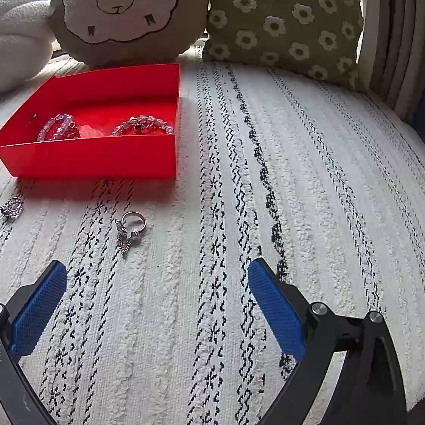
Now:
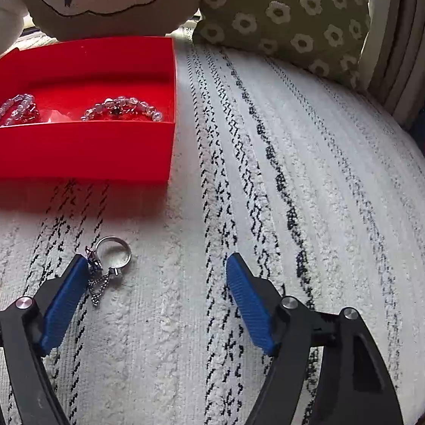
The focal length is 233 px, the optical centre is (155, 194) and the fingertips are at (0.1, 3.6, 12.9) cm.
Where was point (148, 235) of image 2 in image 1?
[161, 211]
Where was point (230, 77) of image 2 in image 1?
[232, 91]
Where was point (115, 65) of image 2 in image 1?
[135, 89]
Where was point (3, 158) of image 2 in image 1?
[56, 162]
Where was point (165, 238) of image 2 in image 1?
[172, 213]
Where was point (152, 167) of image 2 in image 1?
[164, 167]
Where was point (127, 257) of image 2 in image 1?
[146, 225]
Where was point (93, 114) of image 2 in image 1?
[121, 129]
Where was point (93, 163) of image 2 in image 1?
[123, 164]
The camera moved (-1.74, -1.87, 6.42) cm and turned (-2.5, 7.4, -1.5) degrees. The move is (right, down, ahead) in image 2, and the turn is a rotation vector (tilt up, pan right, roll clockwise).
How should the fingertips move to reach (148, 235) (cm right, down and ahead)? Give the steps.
Same point in image 1: (161, 211)
Lens distortion: small
Without the rotation = (161, 211) rotated by (2.5, -7.4, 1.5) degrees = (131, 201)
Parallax in y = 201 - 235 = -34 px
Pixels from centre = 201 - 194 = 7 px
Depth = (focal length · move down - pixels from centre · move ahead) / parallax = (233 · (-1.87) - 7 · 6.42) / (-34) = (-435.71 - 44.94) / (-34) = -480.65 / (-34) = 14.1 cm
Right of the camera = (x - centre x) · depth / focal length = (148 - 155) · 14.1 / 233 = -0.4 cm
Down from the camera = (y - centre y) · depth / focal length = (235 - 194) · 14.1 / 233 = 2.5 cm
Offset = (right, down, depth) - fingertips = (-0.4, 2.5, 14.1) - (0.1, 3.6, 12.9) = (-0.5, -1.1, 1.2) cm
Is that point where the fingertips would close? maybe
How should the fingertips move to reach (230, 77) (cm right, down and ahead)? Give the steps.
Same point in image 1: (232, 91)
Lens distortion: significant, but it mostly cancels in the depth
Without the rotation = (232, 91) rotated by (2.5, -7.4, 1.5) degrees = (204, 84)
Parallax in x = 204 - 230 = -26 px
Pixels from centre = 204 - 155 = 49 px
Depth = (focal length · move right - pixels from centre · move ahead) / parallax = (233 · (-1.74) - 49 · 6.42) / (-26) = (-405.42 - 314.58) / (-26) = -720 / (-26) = 27.7 cm
Right of the camera ≈ 10.1 cm
Down from the camera ≈ -15.9 cm
Offset = (right, down, depth) - fingertips = (10.1, -15.9, 27.7) - (0.1, 3.6, 12.9) = (10.0, -19.5, 14.8) cm
Is that point where the fingertips would close? no
